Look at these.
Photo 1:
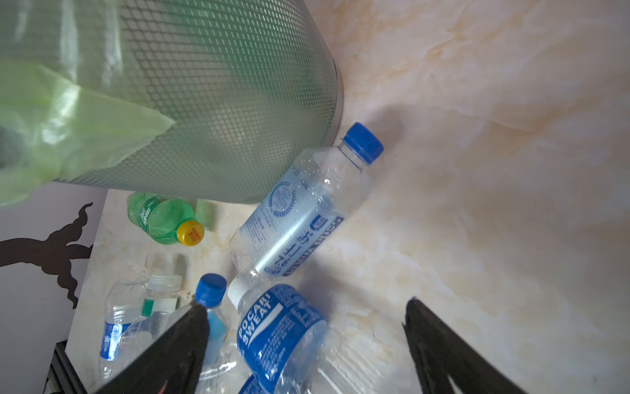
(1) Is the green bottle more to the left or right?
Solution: left
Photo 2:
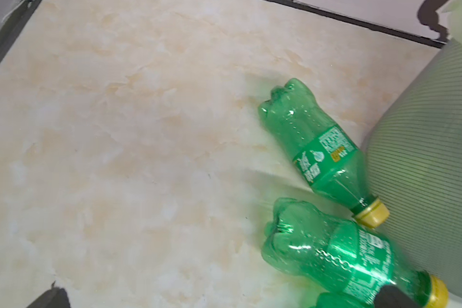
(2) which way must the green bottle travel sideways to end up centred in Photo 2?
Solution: left
